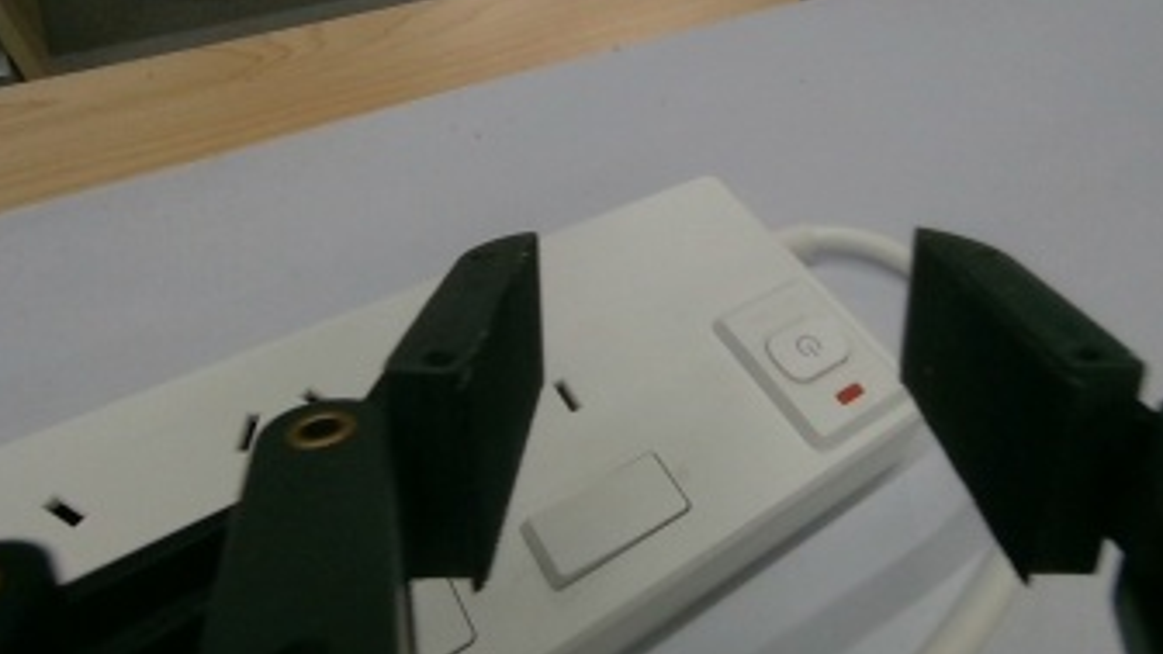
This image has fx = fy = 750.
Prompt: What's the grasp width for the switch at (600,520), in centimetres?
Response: 1.3 centimetres

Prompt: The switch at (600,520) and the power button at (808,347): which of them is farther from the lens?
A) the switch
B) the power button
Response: B

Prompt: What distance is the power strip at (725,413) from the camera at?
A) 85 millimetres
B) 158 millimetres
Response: B

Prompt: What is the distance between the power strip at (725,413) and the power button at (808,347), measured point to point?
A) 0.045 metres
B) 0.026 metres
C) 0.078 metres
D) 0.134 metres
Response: B

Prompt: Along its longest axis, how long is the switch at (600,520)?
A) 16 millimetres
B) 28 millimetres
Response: B

